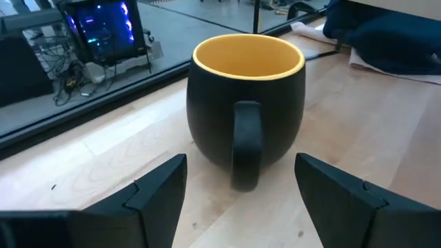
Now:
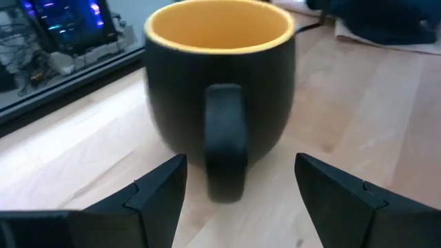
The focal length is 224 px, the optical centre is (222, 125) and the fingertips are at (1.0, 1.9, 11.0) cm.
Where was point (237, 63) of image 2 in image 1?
[259, 87]
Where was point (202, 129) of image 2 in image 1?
[231, 134]
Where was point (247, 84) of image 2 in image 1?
[265, 103]
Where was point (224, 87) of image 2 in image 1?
[247, 103]
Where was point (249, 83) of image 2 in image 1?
[267, 102]
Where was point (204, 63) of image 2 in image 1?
[235, 86]
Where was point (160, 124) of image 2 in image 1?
[195, 128]
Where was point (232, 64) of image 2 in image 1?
[256, 88]
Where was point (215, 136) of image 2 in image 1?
[239, 138]
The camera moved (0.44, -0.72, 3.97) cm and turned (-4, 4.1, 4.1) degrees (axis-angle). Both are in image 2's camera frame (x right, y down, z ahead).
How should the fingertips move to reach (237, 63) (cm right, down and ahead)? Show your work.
Same point in image 1: (259, 87)
Lens distortion: small
Without the rotation = (259, 87) rotated by (4, -4.1, -4.1) degrees = (240, 69)
Disparity in y = 69 − 63 = 6 px, too small to triangulate
Estimated depth ≈ 10.3 cm
Right of the camera = (x − centre x) × depth / focal length = (237 − 222) × 10.3 / 224 = 0.7 cm
Down from the camera = (y − centre y) × depth / focal length = (63 − 125) × 10.3 / 224 = -2.9 cm
From the fingertips = (right, down, depth) − fingertips = (0.7, -2.9, 10.3) − (1.0, 1.9, 11.0) = (-0.3, -4.8, -0.7) cm
Would closing now pinch that exact spot? no
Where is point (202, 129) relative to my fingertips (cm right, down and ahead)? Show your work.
Same point in image 1: (231, 134)
Lens distortion: small, but the shift is too small to rely on once the turn is undone
Estimated depth ≈ 12.1 cm
Right of the camera = (x − centre x) × depth / focal length = (202 − 222) × 12.1 / 224 = -1.1 cm
Down from the camera = (y − centre y) × depth / focal length = (129 − 125) × 12.1 / 224 = 0.2 cm
From the fingertips = (right, down, depth) − fingertips = (-1.1, 0.2, 12.1) − (1.0, 1.9, 11.0) = (-2.1, -1.7, 1.1) cm
Would closing now pinch that exact spot? no
